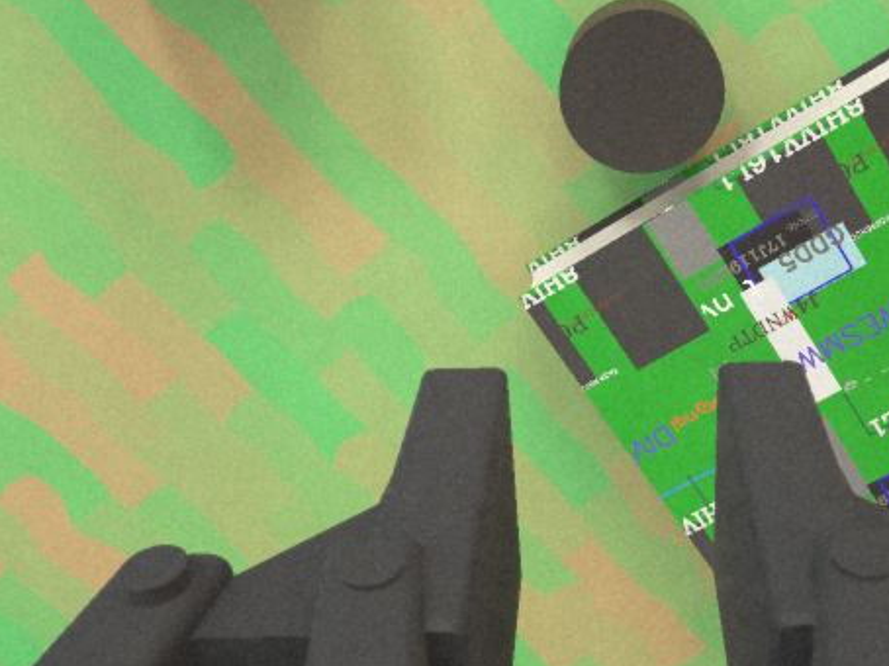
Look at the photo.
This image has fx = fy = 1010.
end effector aim correction toward pixel (159,498): 5 inches left / 4 inches down
distance from fingertips to the cylinder: 5 inches
sideways and up-down TCP shift to pixel (600,641): 0 inches left / 6 inches down
tool tip to pixel (537,543): 7 inches
